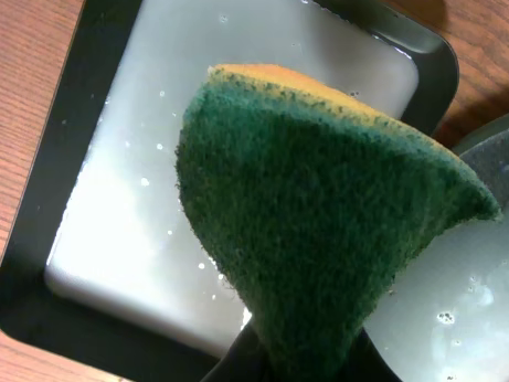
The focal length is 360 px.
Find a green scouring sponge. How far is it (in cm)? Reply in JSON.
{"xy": [324, 190], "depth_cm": 6.4}
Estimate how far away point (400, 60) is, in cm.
22.2
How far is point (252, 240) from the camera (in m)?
0.067
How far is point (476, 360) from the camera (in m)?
0.279
